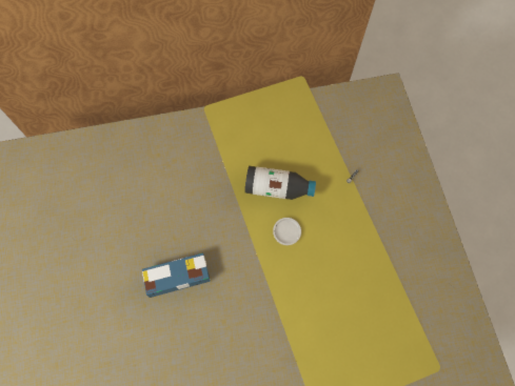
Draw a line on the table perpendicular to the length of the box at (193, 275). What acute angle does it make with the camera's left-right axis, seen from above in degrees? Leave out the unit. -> 74
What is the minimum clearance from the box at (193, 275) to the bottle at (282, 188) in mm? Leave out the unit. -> 139
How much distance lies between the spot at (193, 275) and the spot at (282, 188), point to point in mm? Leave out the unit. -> 226
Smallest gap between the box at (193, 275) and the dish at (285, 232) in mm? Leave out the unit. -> 135
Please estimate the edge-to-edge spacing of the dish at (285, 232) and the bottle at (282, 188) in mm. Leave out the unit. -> 35
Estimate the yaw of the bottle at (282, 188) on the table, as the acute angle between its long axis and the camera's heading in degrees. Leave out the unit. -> 83
